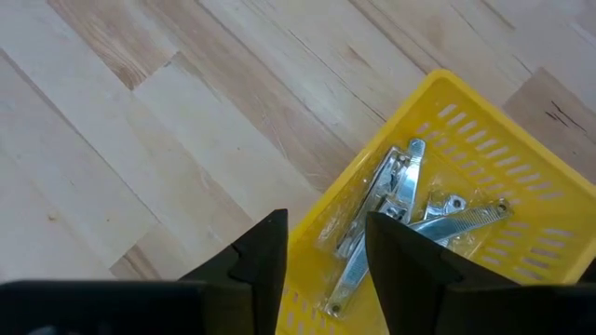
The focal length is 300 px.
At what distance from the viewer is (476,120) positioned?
15.5 centimetres

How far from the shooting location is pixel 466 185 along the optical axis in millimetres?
195

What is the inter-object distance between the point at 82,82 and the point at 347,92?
0.184 m

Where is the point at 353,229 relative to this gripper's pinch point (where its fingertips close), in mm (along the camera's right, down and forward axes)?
(24, 19, 80)

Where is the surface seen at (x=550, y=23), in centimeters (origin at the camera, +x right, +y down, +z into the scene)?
(18.3, -10.5, 21.7)

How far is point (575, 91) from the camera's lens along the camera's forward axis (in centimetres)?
21.1

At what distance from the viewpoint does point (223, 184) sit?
0.656 ft

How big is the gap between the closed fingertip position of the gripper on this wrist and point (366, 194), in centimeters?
8.8

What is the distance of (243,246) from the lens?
0.246 ft

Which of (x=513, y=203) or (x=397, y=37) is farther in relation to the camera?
(x=397, y=37)

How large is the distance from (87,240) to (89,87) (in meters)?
0.103

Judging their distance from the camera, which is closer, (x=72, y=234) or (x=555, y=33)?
(x=72, y=234)

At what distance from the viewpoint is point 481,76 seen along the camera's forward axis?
211 mm

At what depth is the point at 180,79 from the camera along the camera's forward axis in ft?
0.684

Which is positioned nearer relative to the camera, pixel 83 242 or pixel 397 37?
pixel 83 242

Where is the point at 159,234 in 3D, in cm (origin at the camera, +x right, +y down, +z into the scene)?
(-9.0, 4.3, 19.5)

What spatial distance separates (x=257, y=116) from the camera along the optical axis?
0.206 meters

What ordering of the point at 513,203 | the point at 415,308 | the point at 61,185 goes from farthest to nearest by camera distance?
the point at 61,185 > the point at 513,203 > the point at 415,308

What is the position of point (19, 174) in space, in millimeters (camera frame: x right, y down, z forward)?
(-185, 4, 199)

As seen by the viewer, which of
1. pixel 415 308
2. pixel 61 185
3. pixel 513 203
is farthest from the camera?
pixel 61 185

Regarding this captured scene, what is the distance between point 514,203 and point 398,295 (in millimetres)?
142

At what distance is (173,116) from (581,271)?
0.241m

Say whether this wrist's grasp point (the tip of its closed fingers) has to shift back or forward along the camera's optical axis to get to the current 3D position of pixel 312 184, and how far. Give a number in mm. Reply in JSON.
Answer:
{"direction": "forward", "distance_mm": 91}

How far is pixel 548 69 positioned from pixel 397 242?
222 mm

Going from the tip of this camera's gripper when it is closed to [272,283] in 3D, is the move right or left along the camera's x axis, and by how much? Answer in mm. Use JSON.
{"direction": "left", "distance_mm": 17}

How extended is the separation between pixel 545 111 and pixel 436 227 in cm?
11.9

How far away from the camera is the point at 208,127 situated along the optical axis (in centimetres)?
20.4
